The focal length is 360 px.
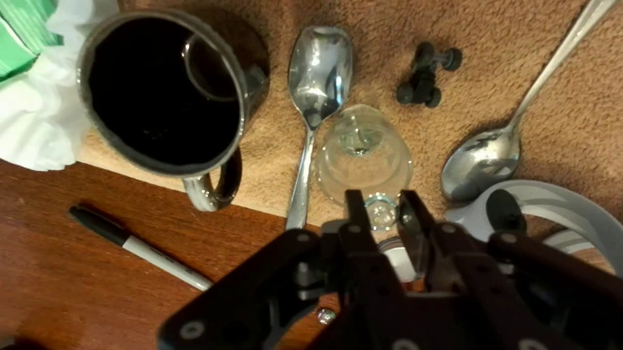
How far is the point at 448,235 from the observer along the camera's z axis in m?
0.123

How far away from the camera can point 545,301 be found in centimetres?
11.3

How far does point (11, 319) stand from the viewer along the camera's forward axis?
1.284 feet

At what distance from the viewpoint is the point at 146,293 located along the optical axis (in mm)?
345

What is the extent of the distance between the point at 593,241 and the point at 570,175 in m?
0.045

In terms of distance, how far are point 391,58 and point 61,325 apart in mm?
428

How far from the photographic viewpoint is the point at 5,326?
39.9cm

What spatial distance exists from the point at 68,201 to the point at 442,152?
0.302m

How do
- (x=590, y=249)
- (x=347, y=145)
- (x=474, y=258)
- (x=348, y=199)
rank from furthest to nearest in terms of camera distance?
1. (x=590, y=249)
2. (x=347, y=145)
3. (x=348, y=199)
4. (x=474, y=258)

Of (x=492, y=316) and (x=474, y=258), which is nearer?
(x=492, y=316)

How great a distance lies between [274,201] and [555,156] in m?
0.197

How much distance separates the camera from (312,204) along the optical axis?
27.4cm

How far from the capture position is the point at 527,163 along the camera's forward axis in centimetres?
24.1

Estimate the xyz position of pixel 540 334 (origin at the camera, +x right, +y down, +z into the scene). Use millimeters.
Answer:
(46, 32, 72)

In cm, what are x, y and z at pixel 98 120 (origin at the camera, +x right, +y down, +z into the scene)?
(-9.9, -2.6, 16.4)

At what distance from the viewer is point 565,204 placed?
24.0 cm

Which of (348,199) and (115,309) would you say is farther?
(115,309)

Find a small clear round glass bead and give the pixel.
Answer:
(382,213)
